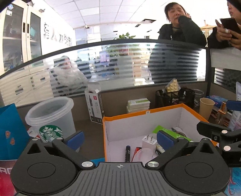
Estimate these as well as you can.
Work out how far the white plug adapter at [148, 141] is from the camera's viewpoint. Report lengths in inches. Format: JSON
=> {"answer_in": 11.4}
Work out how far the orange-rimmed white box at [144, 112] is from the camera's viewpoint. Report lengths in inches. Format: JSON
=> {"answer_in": 13.9}
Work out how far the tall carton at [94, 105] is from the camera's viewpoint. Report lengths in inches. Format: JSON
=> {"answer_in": 18.0}
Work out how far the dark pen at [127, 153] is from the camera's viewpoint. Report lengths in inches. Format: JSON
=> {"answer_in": 12.3}
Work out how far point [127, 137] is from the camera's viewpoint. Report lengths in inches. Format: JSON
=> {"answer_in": 15.2}
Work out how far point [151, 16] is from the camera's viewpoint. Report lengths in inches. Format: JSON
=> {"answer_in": 127.2}
